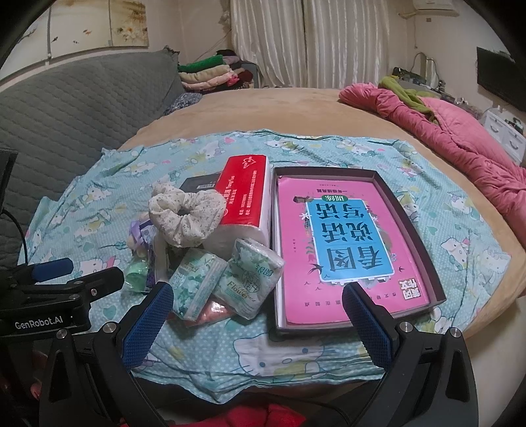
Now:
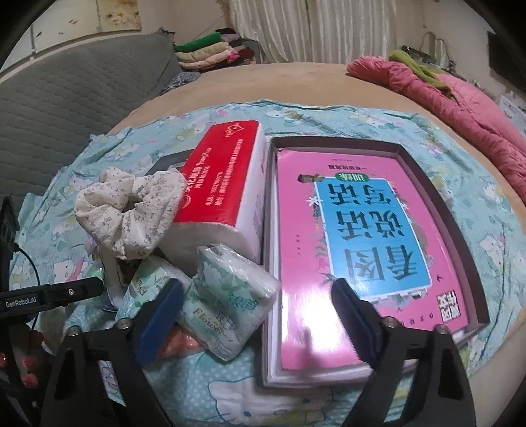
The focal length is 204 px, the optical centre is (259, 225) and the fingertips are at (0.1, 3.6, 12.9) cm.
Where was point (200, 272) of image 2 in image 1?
[235, 255]
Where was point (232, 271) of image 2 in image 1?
[258, 251]
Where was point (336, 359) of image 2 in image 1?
[324, 317]
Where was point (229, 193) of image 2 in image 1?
[253, 207]
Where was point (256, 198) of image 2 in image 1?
[268, 212]
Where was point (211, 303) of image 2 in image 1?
[241, 276]
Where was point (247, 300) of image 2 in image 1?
[266, 269]
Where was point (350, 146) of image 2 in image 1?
[335, 173]
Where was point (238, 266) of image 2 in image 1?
[261, 249]
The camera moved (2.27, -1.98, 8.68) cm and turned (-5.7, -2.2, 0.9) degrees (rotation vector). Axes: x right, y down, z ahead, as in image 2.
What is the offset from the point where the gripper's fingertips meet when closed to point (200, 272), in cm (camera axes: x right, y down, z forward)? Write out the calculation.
Same point in image 1: (235, 255)
Lens distortion: too large to triangulate
Depth by eye: about 12.7 cm
Right of the camera: about -3.9 cm
Down from the camera: about 3.1 cm
Offset = (right, down, depth) - fingertips = (-3.9, 3.1, 12.7) - (0.1, 3.6, 12.9) = (-4.0, -0.5, -0.2) cm
Would the fingertips close on that exact spot? maybe
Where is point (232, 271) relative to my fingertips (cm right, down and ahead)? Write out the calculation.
Same point in image 1: (258, 251)
Lens distortion: small
Without the rotation = (258, 251) rotated by (5.7, 2.2, -0.9) degrees = (266, 231)
Disparity in y = 231 - 271 = -40 px
Pixels from centre = 231 - 225 = 6 px
Depth = (focal length * move down - pixels from centre * move ahead) / disparity = (204 * (-1.98) - 6 * 8.68) / (-40) = (-403.92 - 52.08) / (-40) = -456 / (-40) = 11.4 cm
Right of the camera = (x - centre x) * depth / focal length = (232 - 259) * 11.4 / 204 = -1.5 cm
Down from the camera = (y - centre y) * depth / focal length = (271 - 225) * 11.4 / 204 = 2.6 cm
Offset = (right, down, depth) - fingertips = (-1.5, 2.6, 11.4) - (0.1, 3.6, 12.9) = (-1.6, -1.0, -1.5) cm
Would the fingertips close on that exact spot? maybe
